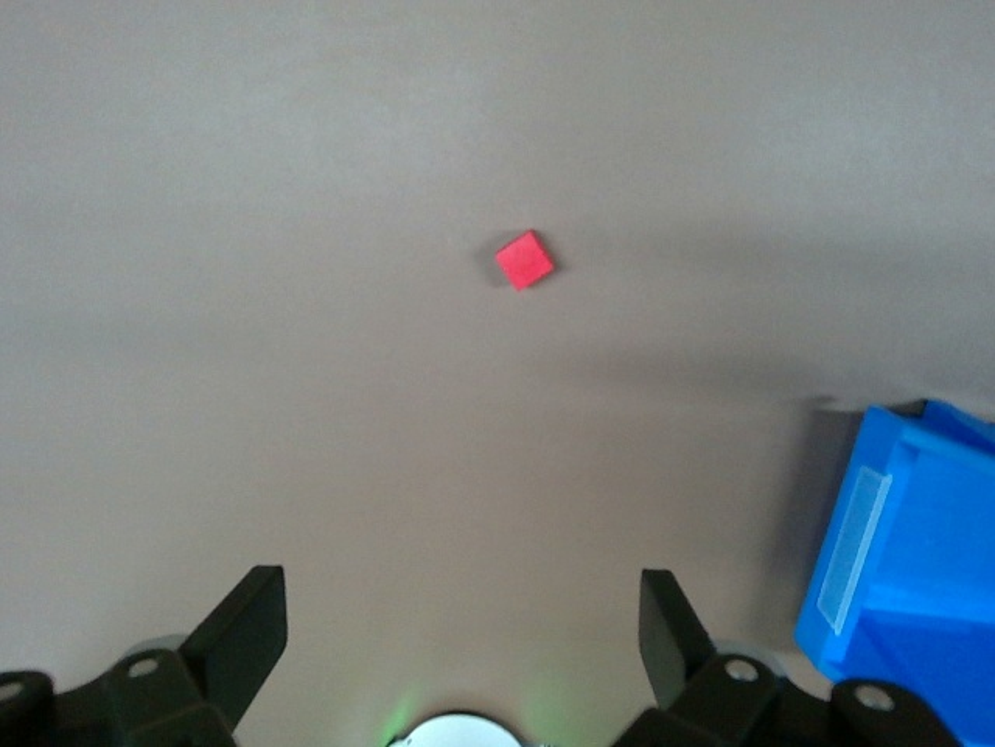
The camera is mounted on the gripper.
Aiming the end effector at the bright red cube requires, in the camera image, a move up.
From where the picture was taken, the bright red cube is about 477 mm away.
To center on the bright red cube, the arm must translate right.
